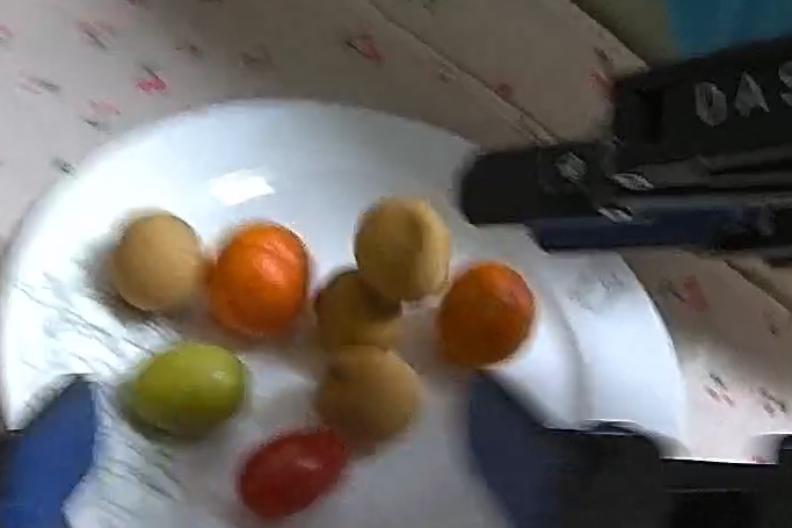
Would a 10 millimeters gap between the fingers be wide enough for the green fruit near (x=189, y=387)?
no
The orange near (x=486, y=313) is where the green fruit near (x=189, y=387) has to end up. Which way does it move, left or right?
right
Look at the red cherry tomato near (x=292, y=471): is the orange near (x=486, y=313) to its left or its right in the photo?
right
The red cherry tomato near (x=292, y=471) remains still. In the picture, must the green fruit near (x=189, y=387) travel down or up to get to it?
down
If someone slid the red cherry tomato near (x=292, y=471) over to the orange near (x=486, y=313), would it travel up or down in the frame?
up
